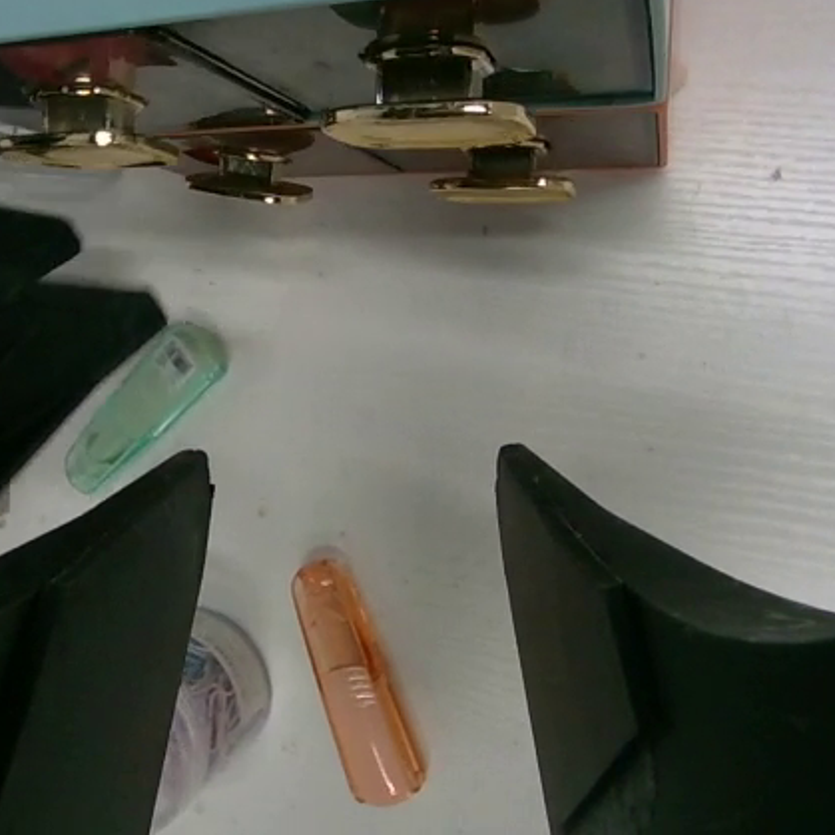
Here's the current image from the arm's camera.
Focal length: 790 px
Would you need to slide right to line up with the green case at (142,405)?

no

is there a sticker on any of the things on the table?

yes, one of the plastic cases has a small white sticker on it.

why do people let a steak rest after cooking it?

resting helps the meat hold on to its juices when you cut it.

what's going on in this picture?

a dark two-fingered gripper is over a pale tabletop with a couple of see-through plastic cases, a round clear container and some drawers with shiny knobs.

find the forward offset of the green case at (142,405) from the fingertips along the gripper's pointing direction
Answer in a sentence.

The green case at (142,405) lies ahead of the gripper tips, along the gripper axis, by 96 mm.

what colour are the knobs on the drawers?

they're gold.

